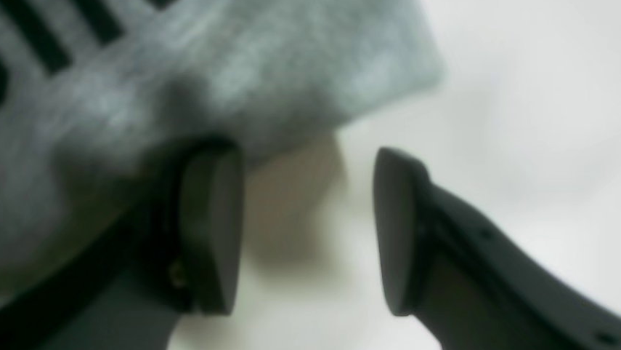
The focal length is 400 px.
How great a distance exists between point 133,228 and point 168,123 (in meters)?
0.055

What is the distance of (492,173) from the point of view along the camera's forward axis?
15.4 cm

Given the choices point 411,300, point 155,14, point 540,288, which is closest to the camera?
point 540,288

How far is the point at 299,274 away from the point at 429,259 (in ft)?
0.258

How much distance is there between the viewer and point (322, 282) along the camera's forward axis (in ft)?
0.507

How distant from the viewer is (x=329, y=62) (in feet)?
0.432

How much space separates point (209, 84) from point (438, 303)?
93 mm

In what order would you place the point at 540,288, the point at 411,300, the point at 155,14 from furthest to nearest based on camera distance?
the point at 155,14 → the point at 411,300 → the point at 540,288

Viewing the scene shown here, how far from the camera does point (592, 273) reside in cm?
15.8

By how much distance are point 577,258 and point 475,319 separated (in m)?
0.117

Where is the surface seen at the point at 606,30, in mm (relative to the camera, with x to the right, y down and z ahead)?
(110, -53, 151)

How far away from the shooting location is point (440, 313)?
0.268ft

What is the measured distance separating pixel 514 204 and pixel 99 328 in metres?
0.147

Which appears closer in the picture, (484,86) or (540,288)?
(540,288)

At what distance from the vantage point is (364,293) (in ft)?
0.510

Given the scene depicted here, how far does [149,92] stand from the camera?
126 millimetres

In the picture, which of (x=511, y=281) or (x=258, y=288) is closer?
(x=511, y=281)

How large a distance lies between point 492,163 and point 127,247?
0.432 ft

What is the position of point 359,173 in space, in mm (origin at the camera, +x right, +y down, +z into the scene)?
(19, 0, 152)

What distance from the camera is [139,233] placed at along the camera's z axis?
0.080 metres

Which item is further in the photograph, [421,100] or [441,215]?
[421,100]

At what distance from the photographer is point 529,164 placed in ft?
0.506

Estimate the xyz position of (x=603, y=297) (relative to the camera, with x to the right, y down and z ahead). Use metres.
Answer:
(0.118, 0.049, 0.159)
